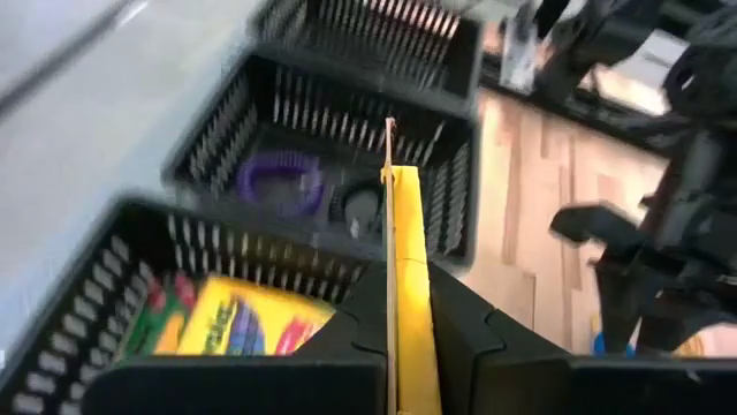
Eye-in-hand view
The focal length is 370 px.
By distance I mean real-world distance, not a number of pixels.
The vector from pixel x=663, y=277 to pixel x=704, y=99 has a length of 13.9cm.
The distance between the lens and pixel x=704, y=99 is 28.1cm.
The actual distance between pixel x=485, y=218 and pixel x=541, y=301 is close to 10.9cm.
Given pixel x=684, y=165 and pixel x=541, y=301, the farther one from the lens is pixel x=541, y=301.
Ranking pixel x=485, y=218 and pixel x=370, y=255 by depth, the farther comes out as pixel x=485, y=218.
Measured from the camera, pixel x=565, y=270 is 43.0cm away.
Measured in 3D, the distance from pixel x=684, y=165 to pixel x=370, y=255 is 27.7cm.
